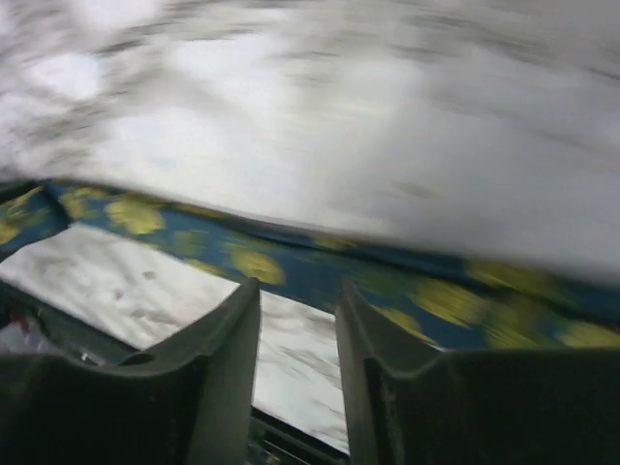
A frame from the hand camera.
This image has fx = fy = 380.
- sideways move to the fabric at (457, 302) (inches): 2.5 to the right
